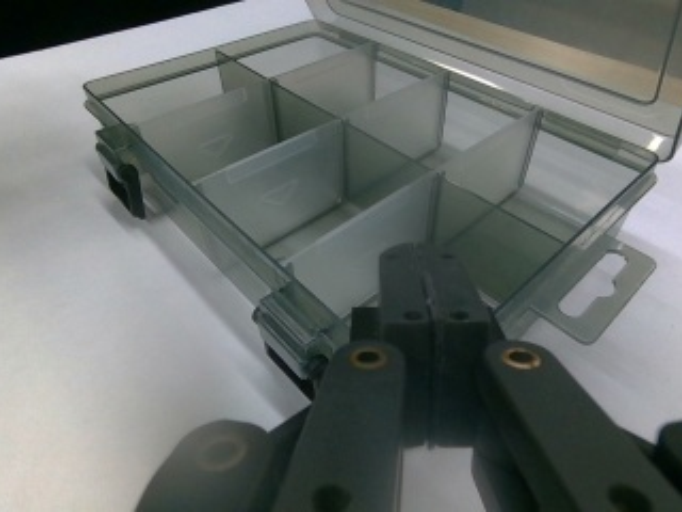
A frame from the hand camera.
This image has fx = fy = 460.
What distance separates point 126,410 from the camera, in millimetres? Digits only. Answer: 140
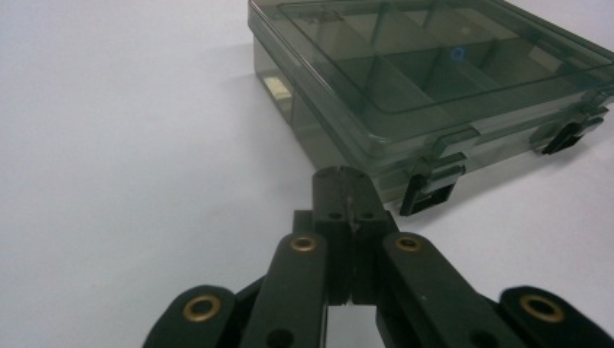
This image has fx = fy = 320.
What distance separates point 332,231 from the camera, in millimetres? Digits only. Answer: 76
